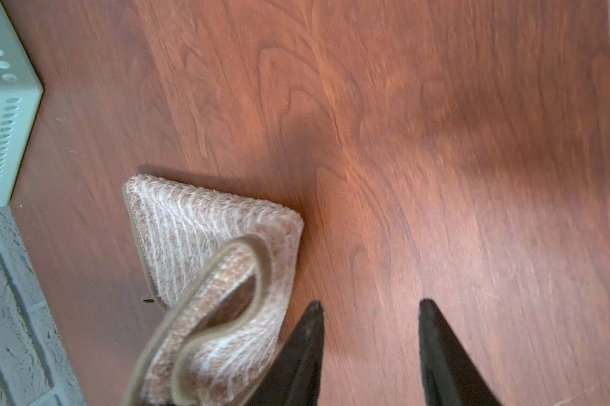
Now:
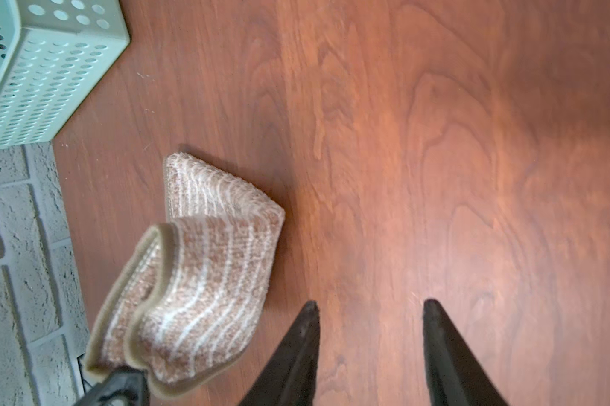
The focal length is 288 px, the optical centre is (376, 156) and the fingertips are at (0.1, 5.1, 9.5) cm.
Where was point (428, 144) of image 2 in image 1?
[281, 116]
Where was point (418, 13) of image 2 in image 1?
out of view
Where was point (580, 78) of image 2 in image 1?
[373, 16]
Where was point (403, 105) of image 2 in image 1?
[254, 85]
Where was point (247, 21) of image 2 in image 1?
[124, 42]
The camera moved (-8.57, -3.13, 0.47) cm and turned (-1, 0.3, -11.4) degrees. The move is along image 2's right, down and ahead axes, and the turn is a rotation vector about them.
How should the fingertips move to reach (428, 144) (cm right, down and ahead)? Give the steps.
Match in image 1: (281, 116)
Lens distortion: small
Corrected for the turn = (281, 116) rotated by (1, -0.3, 11.4) degrees = (289, 93)
Shift in x = 289 - 428 = -139 px
Pixels from centre = 289 - 376 = -87 px
Depth = (focal length · move right - pixels from centre · move ahead) / shift = (288 · (-8.57) - (-87) · 0.47) / (-139) = (-2468.16 - (-40.89)) / (-139) = -2427.27 / (-139) = 17.5 cm
Right of the camera = (x - centre x) · depth / focal length = (428 - 376) · 17.5 / 288 = 3.2 cm
Down from the camera = (y - centre y) · depth / focal length = (144 - 156) · 17.5 / 288 = -0.7 cm
From the fingertips = (right, down, depth) - fingertips = (3.2, -0.7, 17.5) - (0.1, 5.1, 9.5) = (3.1, -5.8, 8.0) cm
Would closing now pinch that exact spot? no
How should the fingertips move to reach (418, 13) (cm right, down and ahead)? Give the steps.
Match in image 1: out of view, so can't triangulate
Depth ≈ 16.6 cm
Right of the camera ≈ 2.4 cm
Down from the camera ≈ -7.7 cm
From the fingertips = (right, down, depth) - fingertips = (2.4, -7.7, 16.6) - (0.1, 5.1, 9.5) = (2.3, -12.8, 7.1) cm
Would closing now pinch that exact spot? no
